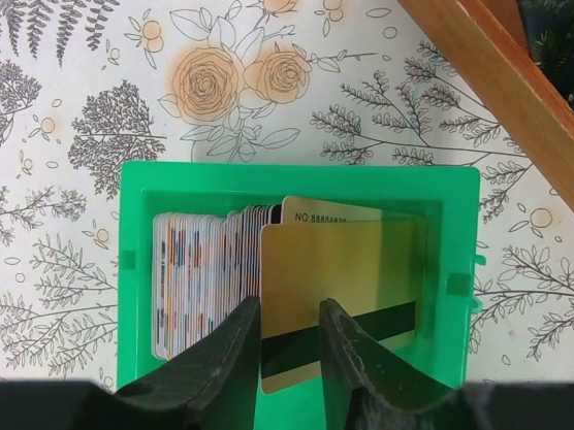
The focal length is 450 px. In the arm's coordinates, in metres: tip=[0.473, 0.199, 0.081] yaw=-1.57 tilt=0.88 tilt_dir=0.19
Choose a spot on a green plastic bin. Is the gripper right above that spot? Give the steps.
Green plastic bin: pixel (186, 188)
Where the gripper would land: (289, 307)
Gap right in the image ≈ -0.036 m
Gap up in the image ≈ 0.041 m
Image right, in the arm's axes = (cos(yaw), sin(yaw)) = (cos(-1.57), sin(-1.57)) = (0.001, -1.000)
Image up, in the arm's axes = (-sin(yaw), cos(yaw)) = (1.000, 0.001)
Move = gap right * image right + gap up * image up = -0.036 * (0.001, -1.000) + 0.041 * (1.000, 0.001) = (0.041, 0.036) m
Goal = tip + move = (0.473, 0.199) + (0.041, 0.036) = (0.514, 0.235) m
Length of the move = sqrt(0.041^2 + 0.036^2) = 0.055 m
Lined up (within 0.02 m)? 0.055 >= 0.02, so no
